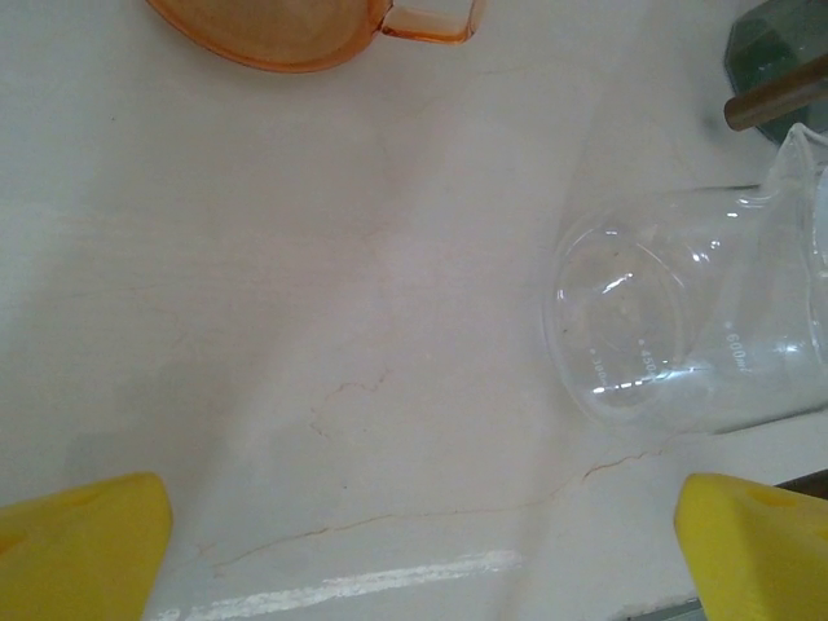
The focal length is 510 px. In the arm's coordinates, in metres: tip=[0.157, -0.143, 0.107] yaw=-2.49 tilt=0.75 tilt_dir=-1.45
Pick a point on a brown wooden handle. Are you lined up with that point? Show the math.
Brown wooden handle: at (797, 89)
Spot straight below the gripper: (305, 453)
Error right in the picture ≈ 0.224 m
Error up in the picture ≈ 0.168 m
Picture right, in the arm's axes = (cos(yaw), sin(yaw)) = (cos(-2.49), sin(-2.49)) = (-0.795, -0.606)
Picture up, in the arm's axes = (-sin(yaw), cos(yaw)) = (0.606, -0.795)
Move = error right · picture right + error up · picture up = 0.224 · (-0.795, -0.606) + 0.168 · (0.606, -0.795) = (-0.076, -0.269) m
New position = tip + move = (0.157, -0.143) + (-0.076, -0.269) = (0.081, -0.412) m
Distance to move = √((-0.076)² + (-0.269)²) = 0.280 m
Lined up (within 0.02 m)? 0.280 ≥ 0.02, so no
